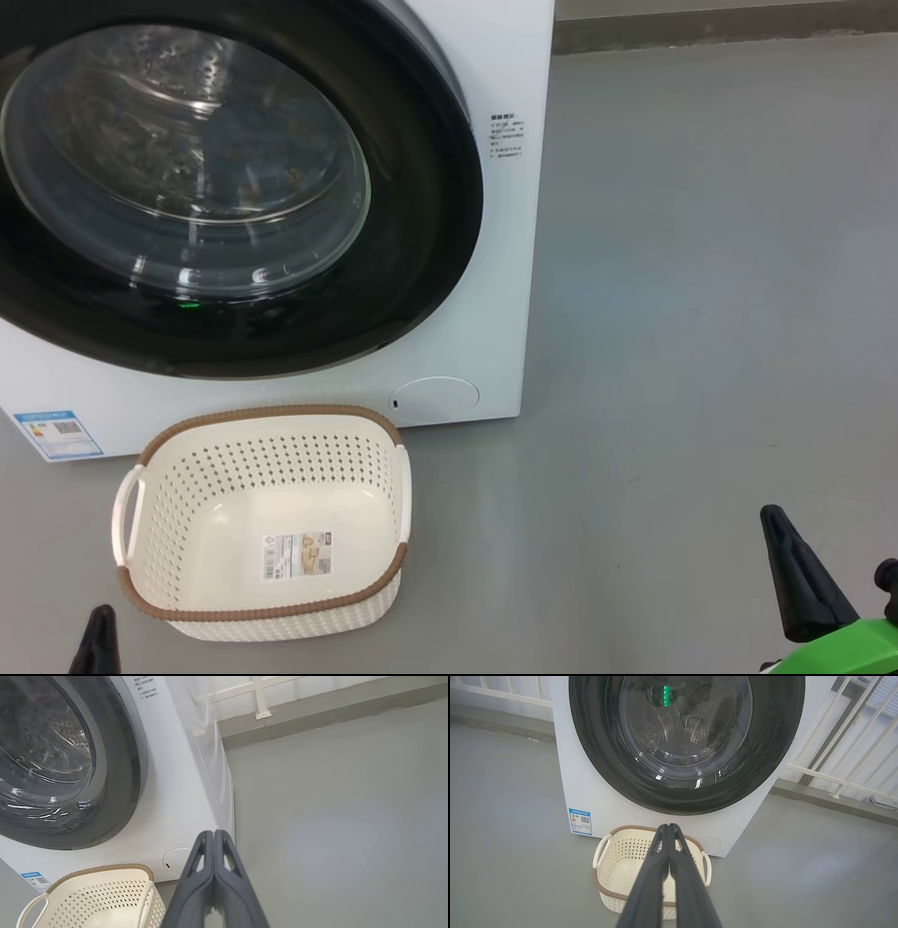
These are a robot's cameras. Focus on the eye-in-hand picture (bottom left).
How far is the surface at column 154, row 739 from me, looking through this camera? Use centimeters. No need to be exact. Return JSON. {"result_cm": 41}
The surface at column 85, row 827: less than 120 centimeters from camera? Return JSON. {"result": true}
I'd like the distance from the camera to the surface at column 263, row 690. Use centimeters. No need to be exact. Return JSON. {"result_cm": 109}
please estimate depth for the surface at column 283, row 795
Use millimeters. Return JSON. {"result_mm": 848}
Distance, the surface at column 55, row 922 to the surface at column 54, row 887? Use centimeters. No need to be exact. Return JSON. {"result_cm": 8}
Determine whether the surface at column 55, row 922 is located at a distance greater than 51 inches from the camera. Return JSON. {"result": false}
